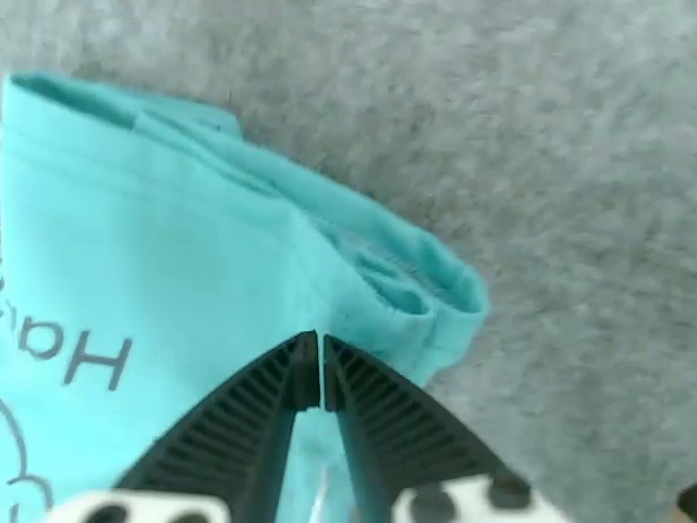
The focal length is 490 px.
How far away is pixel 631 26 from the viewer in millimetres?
167

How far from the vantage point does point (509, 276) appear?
0.174m

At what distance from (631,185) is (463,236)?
2.30 inches

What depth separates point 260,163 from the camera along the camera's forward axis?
0.153 meters

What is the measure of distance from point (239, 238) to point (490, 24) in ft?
0.375

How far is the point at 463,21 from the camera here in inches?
6.83

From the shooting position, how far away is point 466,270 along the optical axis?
15.4 centimetres

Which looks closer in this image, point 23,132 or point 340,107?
point 23,132

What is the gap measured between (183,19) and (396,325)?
0.458ft

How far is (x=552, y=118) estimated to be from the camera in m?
0.171

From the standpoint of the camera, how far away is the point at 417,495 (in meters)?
0.074

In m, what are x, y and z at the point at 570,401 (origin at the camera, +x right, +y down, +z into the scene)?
(0.078, 0.048, 0.172)

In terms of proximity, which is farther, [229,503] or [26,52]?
[26,52]

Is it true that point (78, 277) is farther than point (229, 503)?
Yes

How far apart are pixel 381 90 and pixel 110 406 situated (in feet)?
0.467

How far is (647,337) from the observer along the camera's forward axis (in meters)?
0.169

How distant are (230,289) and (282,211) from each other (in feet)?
0.101

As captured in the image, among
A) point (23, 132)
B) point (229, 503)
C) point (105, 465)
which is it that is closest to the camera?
point (229, 503)

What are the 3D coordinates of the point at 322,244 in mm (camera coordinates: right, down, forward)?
(-7, -5, 144)

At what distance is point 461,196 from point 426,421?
9.9 centimetres

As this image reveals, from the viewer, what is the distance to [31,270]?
153 millimetres

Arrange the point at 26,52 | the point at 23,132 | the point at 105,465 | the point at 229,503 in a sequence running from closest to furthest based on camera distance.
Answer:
the point at 229,503 → the point at 23,132 → the point at 105,465 → the point at 26,52

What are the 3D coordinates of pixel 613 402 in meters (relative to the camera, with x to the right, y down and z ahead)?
(0.092, 0.048, 0.171)
